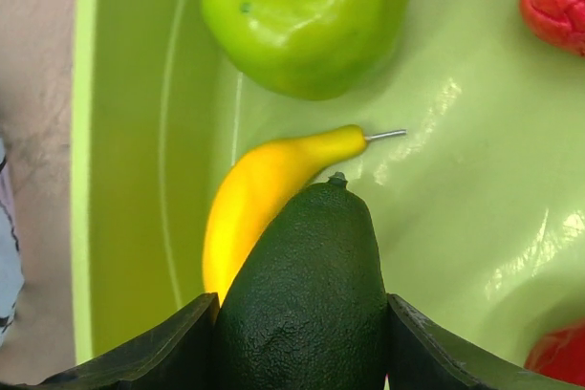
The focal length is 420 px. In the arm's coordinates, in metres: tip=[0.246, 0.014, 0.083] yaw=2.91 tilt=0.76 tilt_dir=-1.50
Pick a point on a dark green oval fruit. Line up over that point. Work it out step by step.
Dark green oval fruit: pixel (300, 382)
Where the gripper would land: (302, 308)
Error right in the picture ~ 0.012 m
Error up in the picture ~ -0.007 m
Picture right, in the arm's axes = (cos(yaw), sin(yaw)) = (cos(2.91), sin(2.91)) = (-0.973, 0.230)
Picture up, in the arm's axes = (-sin(yaw), cos(yaw)) = (-0.230, -0.973)
Move = error right * picture right + error up * picture up = 0.012 * (-0.973, 0.230) + (-0.007) * (-0.230, -0.973) = (-0.010, 0.010) m
Target = tip + move = (0.246, 0.014) + (-0.010, 0.010) = (0.236, 0.024) m
Length of the move = sqrt((-0.010)**2 + 0.010**2) = 0.014 m
Already lined up (within 0.02 m)? 0.014 < 0.02, so yes
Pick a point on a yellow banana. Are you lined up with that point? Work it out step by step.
Yellow banana: pixel (263, 205)
Where the gripper would land: (302, 308)
Error right in the picture ~ -0.029 m
Error up in the picture ~ 0.035 m
Picture right, in the arm's axes = (cos(yaw), sin(yaw)) = (cos(2.91), sin(2.91)) = (-0.973, 0.230)
Picture up, in the arm's axes = (-sin(yaw), cos(yaw)) = (-0.230, -0.973)
Move = error right * picture right + error up * picture up = -0.029 * (-0.973, 0.230) + 0.035 * (-0.230, -0.973) = (0.020, -0.041) m
Target = tip + move = (0.246, 0.014) + (0.020, -0.041) = (0.266, -0.027) m
Length of the move = sqrt(0.020**2 + (-0.041)**2) = 0.046 m
Lined up (within 0.02 m)? 0.046 >= 0.02, so no
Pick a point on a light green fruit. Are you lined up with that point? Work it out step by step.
Light green fruit: pixel (306, 38)
Where the gripper would land: (302, 308)
Error right in the picture ~ 0.002 m
Error up in the picture ~ 0.092 m
Picture right, in the arm's axes = (cos(yaw), sin(yaw)) = (cos(2.91), sin(2.91)) = (-0.973, 0.230)
Picture up, in the arm's axes = (-sin(yaw), cos(yaw)) = (-0.230, -0.973)
Move = error right * picture right + error up * picture up = 0.002 * (-0.973, 0.230) + 0.092 * (-0.230, -0.973) = (-0.023, -0.089) m
Target = tip + move = (0.246, 0.014) + (-0.023, -0.089) = (0.223, -0.075) m
Length of the move = sqrt((-0.023)**2 + (-0.089)**2) = 0.092 m
Lined up (within 0.02 m)? 0.092 >= 0.02, so no
